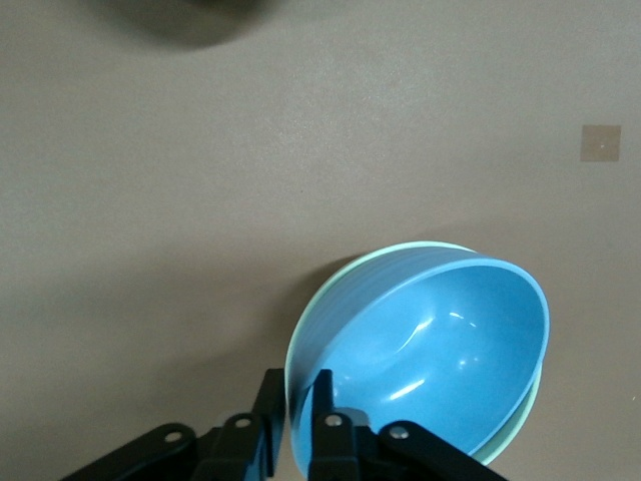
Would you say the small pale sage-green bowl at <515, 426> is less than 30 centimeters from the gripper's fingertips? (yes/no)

yes

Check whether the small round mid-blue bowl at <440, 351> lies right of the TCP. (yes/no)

yes

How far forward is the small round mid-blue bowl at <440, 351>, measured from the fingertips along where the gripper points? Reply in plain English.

The fingertips would draw level with the small round mid-blue bowl at <440, 351> after a forward move of 66 millimeters.

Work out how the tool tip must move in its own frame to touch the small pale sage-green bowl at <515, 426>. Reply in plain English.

Measured from the fingertips in gripper coordinates, the small pale sage-green bowl at <515, 426> lies 117 millimeters to the right, 43 millimeters down and 47 millimeters forward.

